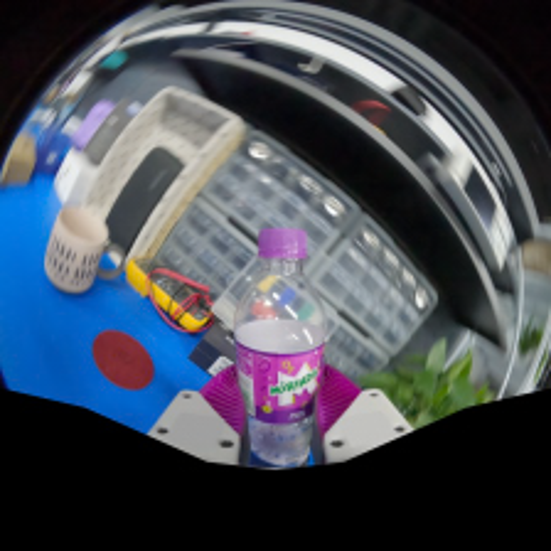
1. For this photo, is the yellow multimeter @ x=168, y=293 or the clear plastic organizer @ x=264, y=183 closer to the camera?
the yellow multimeter
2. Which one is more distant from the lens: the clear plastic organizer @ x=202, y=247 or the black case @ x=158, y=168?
the clear plastic organizer
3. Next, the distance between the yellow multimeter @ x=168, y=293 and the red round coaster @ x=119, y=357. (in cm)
around 15.4 cm
